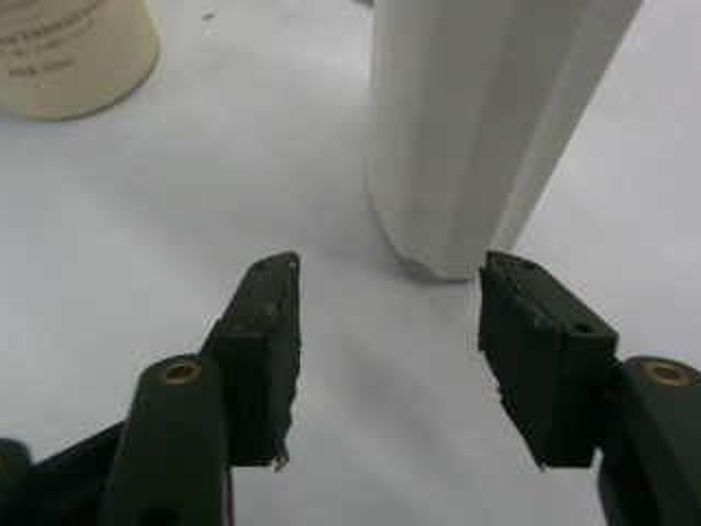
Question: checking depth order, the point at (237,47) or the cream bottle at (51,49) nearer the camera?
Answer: The cream bottle at (51,49).

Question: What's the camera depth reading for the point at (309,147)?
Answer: 19.5 centimeters.

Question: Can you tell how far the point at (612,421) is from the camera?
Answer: 6.9 centimeters.

